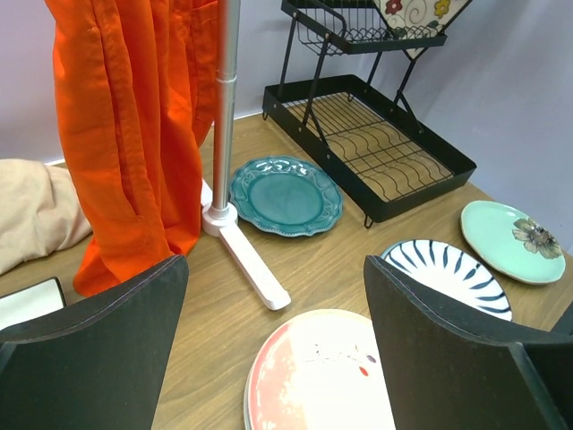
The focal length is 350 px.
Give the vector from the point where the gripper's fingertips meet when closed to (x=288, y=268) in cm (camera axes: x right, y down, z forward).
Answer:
(0.6, 5.7, 39.3)

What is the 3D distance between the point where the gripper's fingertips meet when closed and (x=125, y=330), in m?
0.07

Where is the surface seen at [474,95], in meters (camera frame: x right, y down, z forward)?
(0.405, -0.271, 0.759)

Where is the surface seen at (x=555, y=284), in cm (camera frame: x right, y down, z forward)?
(47.5, 11.6, 61.7)

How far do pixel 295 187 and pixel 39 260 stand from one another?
41.4cm

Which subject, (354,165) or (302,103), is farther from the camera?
(302,103)

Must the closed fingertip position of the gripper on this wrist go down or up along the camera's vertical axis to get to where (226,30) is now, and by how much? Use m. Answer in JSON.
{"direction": "up", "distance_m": 0.206}

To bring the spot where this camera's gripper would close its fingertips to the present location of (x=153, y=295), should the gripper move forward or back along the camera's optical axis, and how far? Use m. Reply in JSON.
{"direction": "back", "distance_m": 0.036}

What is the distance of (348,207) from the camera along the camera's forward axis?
2.159 feet

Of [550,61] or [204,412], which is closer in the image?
[204,412]

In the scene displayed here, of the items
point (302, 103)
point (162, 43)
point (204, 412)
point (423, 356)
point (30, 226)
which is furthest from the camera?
point (302, 103)

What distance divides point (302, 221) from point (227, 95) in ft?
0.87

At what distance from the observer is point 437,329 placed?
0.08m

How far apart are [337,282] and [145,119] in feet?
1.23

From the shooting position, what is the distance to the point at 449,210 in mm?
705

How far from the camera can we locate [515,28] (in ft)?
2.16

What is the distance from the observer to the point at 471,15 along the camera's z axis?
0.71 metres

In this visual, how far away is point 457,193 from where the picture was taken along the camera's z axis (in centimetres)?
74.8

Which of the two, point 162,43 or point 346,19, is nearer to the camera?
point 162,43

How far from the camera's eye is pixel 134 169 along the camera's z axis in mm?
264

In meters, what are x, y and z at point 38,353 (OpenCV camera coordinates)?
(-0.044, 0.023, 0.060)

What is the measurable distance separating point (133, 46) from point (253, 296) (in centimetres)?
35.6

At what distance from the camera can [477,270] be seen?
0.57 metres

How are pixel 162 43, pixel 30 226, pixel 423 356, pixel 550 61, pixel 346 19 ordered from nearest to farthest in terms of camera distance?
pixel 423 356
pixel 162 43
pixel 30 226
pixel 550 61
pixel 346 19

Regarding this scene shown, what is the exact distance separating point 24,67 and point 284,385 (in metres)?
0.56

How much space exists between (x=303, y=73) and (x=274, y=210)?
0.40 m

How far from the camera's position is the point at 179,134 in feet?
1.17
